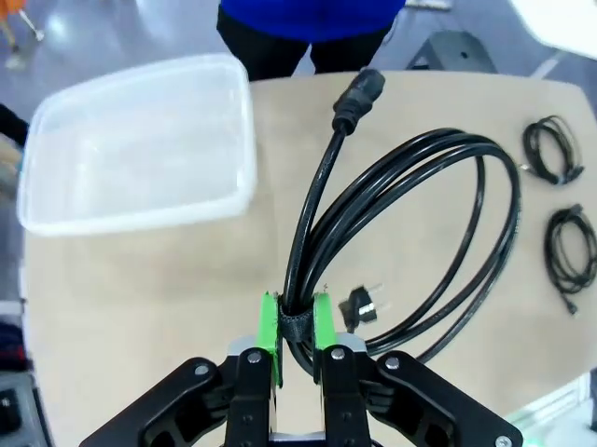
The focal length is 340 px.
quick q: point <219, 101> under 28 inches from the cam?
A. Yes B. No
A
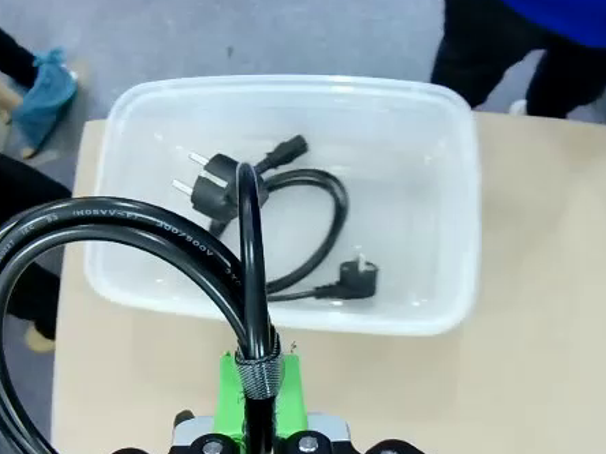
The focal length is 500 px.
quick q: the bin at <325, 205> under 8 inches from the cam?
A. Yes B. No
B
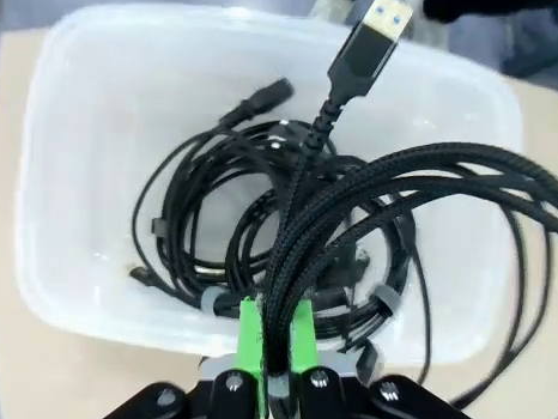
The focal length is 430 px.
quick q: point <49, 183> under 4.9 inches from the cam?
A. No B. Yes
A
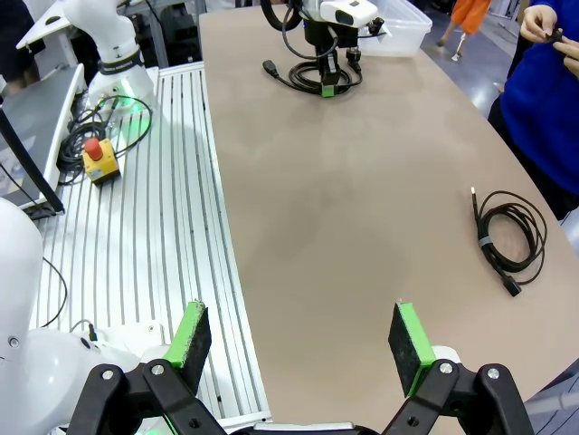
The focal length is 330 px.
quick q: point <102, 300> under 40 inches from the cam?
A. No B. Yes
B
